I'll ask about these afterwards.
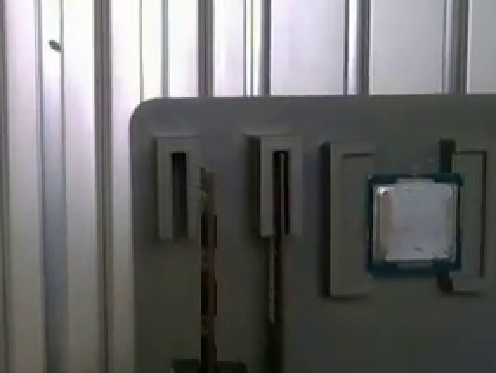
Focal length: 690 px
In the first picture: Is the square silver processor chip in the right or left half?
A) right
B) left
A

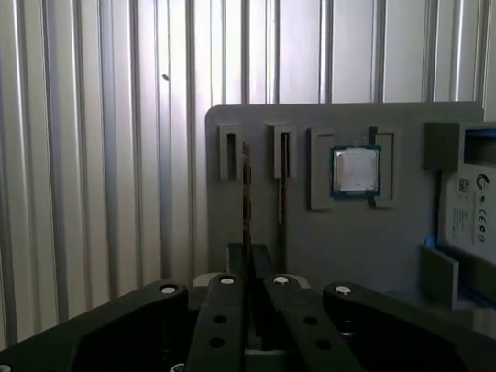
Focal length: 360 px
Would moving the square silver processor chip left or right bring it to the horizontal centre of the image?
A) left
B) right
A

